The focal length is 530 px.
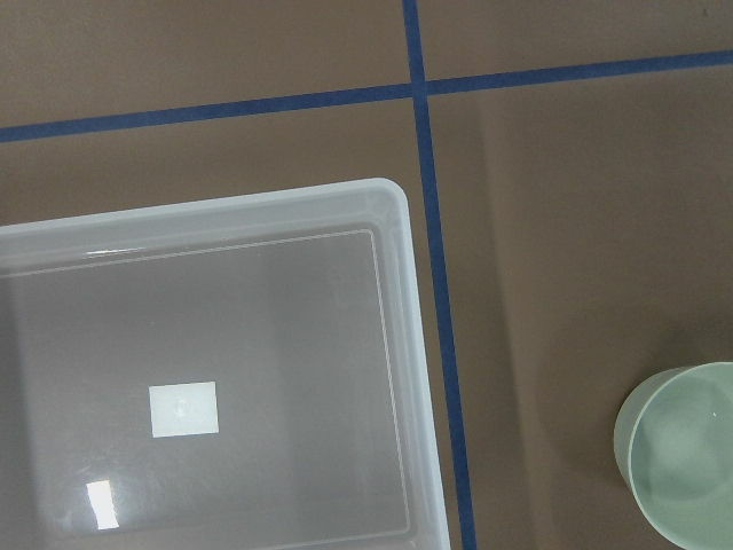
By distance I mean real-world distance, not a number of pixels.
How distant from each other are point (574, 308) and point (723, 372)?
0.10 m

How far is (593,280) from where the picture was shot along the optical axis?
37.3 cm

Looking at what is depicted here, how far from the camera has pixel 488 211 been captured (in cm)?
37.1

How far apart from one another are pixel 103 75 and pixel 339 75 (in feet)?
0.53

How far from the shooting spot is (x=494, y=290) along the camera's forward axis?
372 millimetres

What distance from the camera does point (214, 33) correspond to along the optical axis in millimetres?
367

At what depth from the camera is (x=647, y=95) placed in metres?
0.37

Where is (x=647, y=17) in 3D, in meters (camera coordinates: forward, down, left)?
(0.371, -0.182, -0.197)

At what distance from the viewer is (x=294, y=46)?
368mm

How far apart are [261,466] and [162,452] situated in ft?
0.23

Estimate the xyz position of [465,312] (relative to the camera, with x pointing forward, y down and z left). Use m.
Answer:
(0.372, 0.024, -0.069)

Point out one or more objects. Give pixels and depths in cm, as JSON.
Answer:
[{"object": "bowl", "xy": [682, 464], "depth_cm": 37.3}, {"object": "empty box", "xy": [418, 379], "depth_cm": 28.1}]

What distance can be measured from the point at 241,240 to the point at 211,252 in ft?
0.07

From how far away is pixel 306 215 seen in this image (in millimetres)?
340

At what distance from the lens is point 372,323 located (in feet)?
1.21
